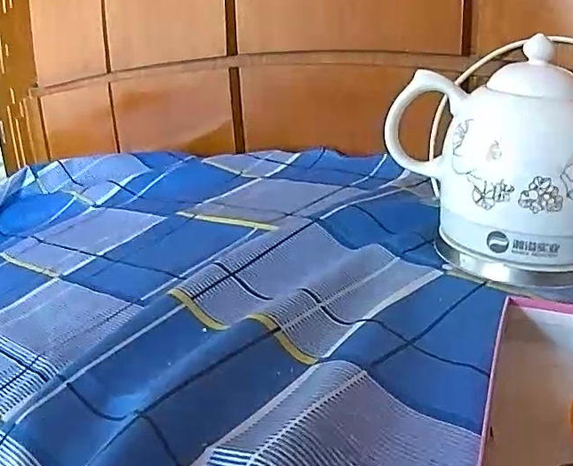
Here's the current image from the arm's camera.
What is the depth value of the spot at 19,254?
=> The z-distance from the camera to the spot at 19,254 is 60.8 cm.
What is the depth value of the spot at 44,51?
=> The z-distance from the camera to the spot at 44,51 is 123.2 cm.
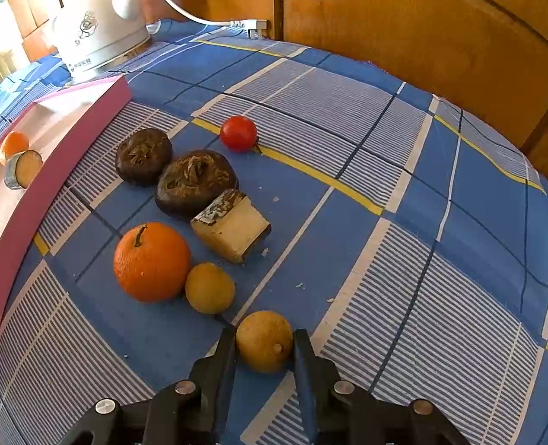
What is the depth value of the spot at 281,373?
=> The z-distance from the camera to the spot at 281,373 is 11.0 cm.
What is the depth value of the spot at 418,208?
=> The z-distance from the camera to the spot at 418,208 is 16.3 cm.
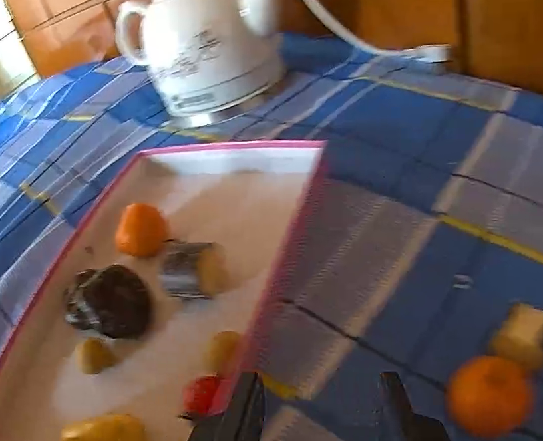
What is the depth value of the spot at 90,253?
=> The z-distance from the camera to the spot at 90,253 is 32.6 cm.
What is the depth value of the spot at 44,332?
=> The z-distance from the camera to the spot at 44,332 is 27.9 cm.
